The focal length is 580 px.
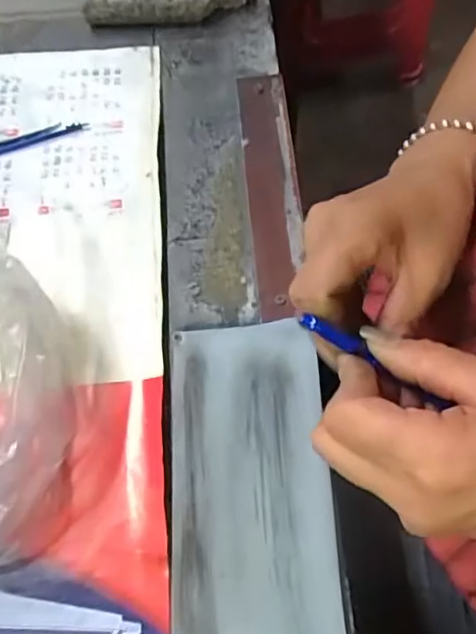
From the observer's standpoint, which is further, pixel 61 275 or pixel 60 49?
pixel 60 49

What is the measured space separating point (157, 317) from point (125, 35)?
0.842ft

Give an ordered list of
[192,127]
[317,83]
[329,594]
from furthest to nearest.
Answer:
[317,83]
[192,127]
[329,594]

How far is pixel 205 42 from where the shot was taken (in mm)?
475

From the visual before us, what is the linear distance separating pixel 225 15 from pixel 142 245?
0.223 metres

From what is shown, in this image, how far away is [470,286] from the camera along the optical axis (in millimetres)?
295

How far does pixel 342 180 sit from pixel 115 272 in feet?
3.621

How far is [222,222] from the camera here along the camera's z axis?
41.3 cm

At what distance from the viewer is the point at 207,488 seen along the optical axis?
350 mm

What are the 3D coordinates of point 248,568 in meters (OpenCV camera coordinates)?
(0.006, 0.139, 0.334)

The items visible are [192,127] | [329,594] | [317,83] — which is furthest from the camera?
[317,83]

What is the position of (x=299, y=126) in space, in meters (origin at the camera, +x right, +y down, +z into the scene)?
(0.142, -0.442, 1.306)

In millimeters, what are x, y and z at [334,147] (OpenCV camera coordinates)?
(232, -410, 1361)

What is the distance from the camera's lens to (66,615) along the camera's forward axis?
0.341 meters

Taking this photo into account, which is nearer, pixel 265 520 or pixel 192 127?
pixel 265 520

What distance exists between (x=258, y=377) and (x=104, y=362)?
0.333 ft

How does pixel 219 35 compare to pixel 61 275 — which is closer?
pixel 61 275

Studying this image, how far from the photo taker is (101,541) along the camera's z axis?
351mm

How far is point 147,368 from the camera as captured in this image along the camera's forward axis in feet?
1.243

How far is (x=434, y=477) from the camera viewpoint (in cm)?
20.1

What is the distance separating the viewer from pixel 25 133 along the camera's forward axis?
44.8 centimetres

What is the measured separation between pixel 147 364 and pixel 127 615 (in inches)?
5.56

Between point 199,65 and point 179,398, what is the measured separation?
0.902ft
